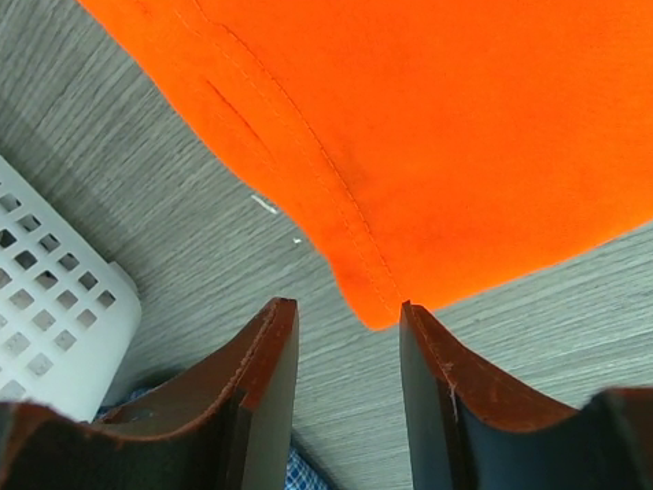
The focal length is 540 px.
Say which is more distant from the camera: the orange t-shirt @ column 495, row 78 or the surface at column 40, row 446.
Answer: orange t-shirt @ column 495, row 78
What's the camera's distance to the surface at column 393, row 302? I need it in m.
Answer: 0.176
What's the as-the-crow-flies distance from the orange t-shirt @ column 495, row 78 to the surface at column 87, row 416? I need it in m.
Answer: 0.192
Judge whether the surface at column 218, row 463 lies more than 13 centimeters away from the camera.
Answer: nope
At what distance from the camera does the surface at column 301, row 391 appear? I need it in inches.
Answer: 10.0
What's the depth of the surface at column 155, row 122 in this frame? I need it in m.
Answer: 0.196
